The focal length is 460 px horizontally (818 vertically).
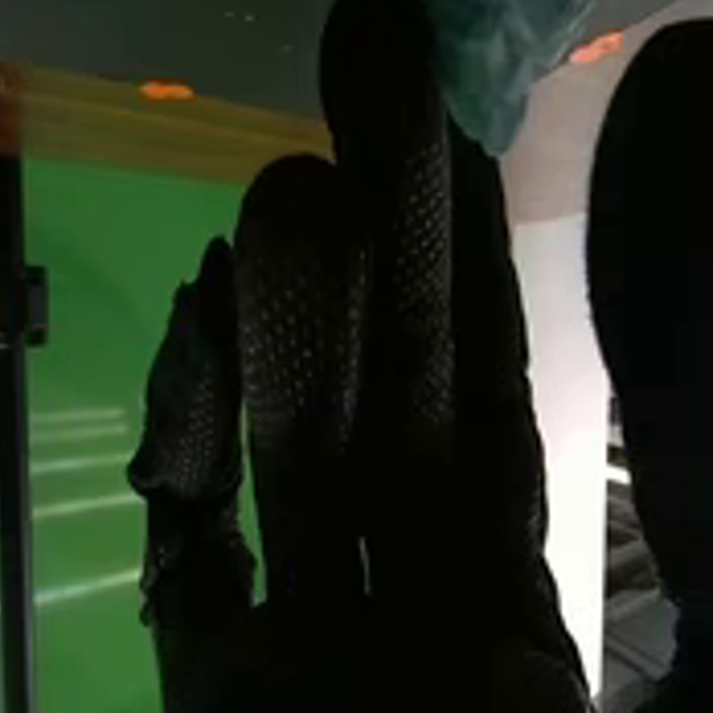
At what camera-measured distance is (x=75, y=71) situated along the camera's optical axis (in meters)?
0.21

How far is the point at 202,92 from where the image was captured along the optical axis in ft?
0.75

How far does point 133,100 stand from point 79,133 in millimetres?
61

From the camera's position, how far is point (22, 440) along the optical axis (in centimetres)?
31.7

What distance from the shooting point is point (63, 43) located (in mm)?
190

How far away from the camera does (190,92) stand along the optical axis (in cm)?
23.0

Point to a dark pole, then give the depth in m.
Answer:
(10, 485), 0.313 m

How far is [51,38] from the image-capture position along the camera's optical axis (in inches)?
7.43

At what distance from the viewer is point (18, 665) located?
316mm

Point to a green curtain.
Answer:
(88, 383)

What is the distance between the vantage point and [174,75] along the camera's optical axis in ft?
0.70

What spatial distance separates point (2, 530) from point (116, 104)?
0.645 feet

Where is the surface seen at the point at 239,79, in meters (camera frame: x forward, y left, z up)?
(0.217, 0.054, 0.072)

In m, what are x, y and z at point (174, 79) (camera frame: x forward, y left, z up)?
(0.217, 0.084, 0.072)

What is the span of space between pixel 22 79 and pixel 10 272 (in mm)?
125
